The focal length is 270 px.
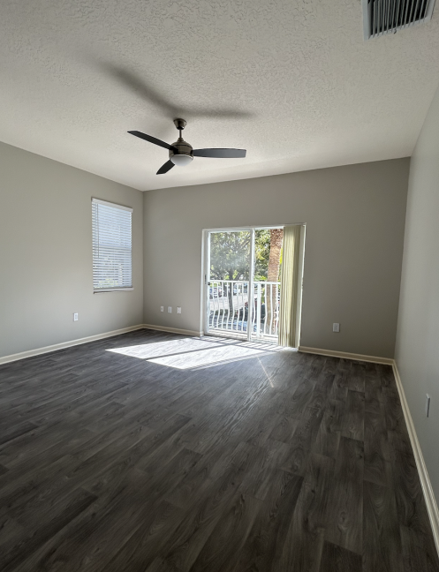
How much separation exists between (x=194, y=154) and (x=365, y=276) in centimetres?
270

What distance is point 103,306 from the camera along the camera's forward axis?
463 cm

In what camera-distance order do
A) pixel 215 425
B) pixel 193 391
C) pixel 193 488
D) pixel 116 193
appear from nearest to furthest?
pixel 193 488, pixel 215 425, pixel 193 391, pixel 116 193

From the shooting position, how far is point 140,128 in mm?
2862

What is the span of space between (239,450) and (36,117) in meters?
3.47

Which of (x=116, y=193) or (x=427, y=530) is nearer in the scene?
(x=427, y=530)

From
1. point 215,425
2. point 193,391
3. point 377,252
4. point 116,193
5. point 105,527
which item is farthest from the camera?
point 116,193

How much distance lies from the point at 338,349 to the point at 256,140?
2.97 m

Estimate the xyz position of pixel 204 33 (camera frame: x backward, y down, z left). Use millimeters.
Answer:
(-1661, -1536, 95)

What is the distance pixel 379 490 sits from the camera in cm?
155

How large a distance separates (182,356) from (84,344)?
165 centimetres

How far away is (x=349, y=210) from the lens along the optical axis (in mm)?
3758

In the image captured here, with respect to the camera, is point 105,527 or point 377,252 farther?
point 377,252

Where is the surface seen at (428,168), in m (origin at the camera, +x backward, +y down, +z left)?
(-2.20, -0.94, -1.66)

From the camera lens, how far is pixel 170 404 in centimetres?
244

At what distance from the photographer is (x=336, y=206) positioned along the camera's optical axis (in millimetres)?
3832

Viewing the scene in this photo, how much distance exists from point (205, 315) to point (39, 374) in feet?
8.77

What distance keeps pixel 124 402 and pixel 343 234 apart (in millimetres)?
3398

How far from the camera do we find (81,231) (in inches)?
164

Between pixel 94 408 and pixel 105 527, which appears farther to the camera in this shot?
pixel 94 408

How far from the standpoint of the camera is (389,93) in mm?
2175

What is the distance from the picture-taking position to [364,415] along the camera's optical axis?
2355mm

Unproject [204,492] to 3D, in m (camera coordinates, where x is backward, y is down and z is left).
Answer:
(-1.50, 1.14, 0.09)
